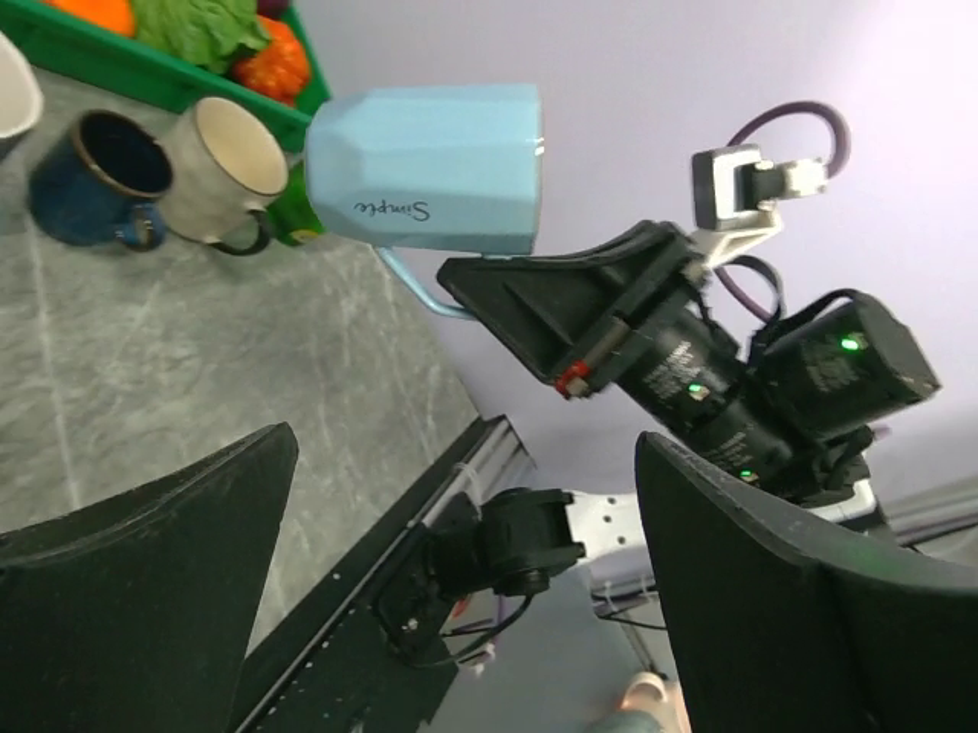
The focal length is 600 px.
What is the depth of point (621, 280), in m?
0.30
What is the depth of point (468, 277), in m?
0.31
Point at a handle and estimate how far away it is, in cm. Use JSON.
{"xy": [260, 214], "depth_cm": 47.2}
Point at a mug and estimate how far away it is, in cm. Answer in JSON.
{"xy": [229, 161], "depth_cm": 45.6}
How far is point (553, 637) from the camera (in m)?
0.72
